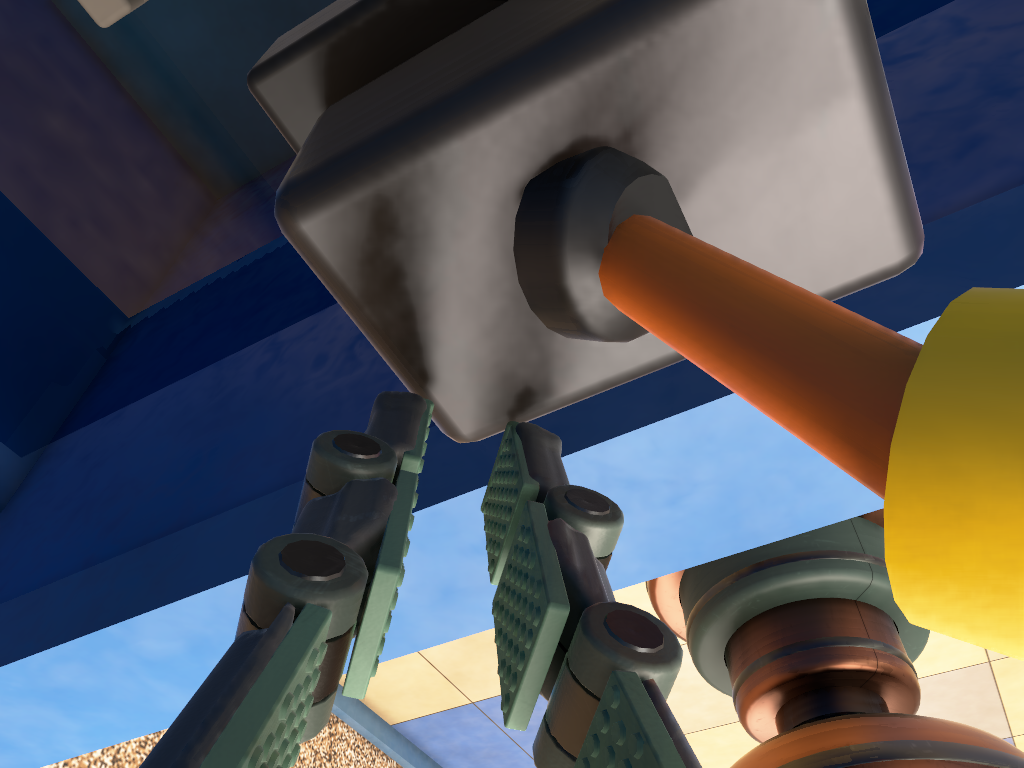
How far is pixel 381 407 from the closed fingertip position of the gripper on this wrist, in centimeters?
2.5

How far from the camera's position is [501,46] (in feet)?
0.51

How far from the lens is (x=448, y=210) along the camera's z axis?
15.9 cm

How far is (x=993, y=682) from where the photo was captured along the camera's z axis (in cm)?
205.0

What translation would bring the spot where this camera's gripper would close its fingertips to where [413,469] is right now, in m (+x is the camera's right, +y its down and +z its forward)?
(-0.007, -0.007, -0.017)

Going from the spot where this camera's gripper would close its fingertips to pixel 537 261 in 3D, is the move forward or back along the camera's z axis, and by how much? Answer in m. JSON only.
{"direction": "back", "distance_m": 0.021}

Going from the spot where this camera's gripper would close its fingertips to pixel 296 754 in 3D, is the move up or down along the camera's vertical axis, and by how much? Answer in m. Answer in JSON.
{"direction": "down", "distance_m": 0.026}

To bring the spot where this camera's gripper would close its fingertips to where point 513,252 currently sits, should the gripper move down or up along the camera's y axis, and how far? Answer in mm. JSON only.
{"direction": "up", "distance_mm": 51}

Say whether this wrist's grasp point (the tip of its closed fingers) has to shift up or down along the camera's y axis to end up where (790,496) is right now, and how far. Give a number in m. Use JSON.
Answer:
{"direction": "down", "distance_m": 0.029}

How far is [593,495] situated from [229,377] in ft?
1.81

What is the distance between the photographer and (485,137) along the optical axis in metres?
0.15

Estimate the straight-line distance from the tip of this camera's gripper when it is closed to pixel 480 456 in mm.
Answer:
218

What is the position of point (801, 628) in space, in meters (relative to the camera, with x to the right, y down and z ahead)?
(0.331, 0.280, 0.907)

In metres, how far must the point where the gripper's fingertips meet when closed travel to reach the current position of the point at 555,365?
0.04

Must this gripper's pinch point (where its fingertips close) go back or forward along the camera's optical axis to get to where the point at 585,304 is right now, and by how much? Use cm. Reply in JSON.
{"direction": "back", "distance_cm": 2.1}

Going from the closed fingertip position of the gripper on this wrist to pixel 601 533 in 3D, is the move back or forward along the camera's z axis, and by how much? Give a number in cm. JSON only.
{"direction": "back", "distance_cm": 2.3}

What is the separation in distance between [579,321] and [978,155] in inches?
12.77

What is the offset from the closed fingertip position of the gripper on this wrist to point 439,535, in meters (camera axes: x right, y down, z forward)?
(-0.024, 0.051, 0.222)

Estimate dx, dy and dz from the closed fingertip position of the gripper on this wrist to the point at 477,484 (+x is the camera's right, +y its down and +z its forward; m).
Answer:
(-0.004, 0.024, 0.203)

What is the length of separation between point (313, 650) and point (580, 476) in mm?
274
